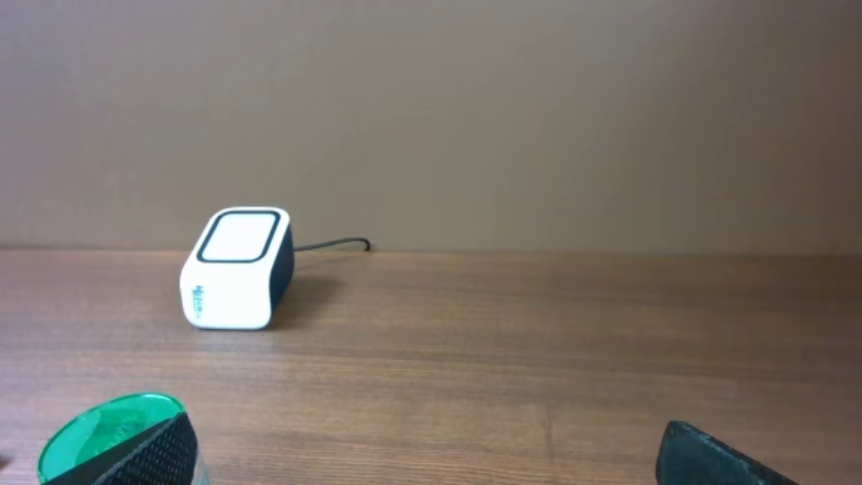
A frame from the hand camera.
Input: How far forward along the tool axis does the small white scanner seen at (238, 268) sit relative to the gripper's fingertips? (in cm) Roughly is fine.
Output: Approx. 35 centimetres.
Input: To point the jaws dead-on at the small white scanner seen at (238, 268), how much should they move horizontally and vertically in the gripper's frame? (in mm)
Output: Move 184 millimetres left and 124 millimetres down.
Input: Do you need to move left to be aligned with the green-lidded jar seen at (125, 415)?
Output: Yes.
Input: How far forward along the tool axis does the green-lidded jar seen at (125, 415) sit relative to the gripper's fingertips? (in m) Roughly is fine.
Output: 0.12 metres forward.
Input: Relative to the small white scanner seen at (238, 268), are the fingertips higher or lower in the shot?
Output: The fingertips are lower in the shot.
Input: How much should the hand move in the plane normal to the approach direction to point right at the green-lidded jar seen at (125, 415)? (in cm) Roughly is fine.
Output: It's 16 centimetres left and 10 centimetres down.
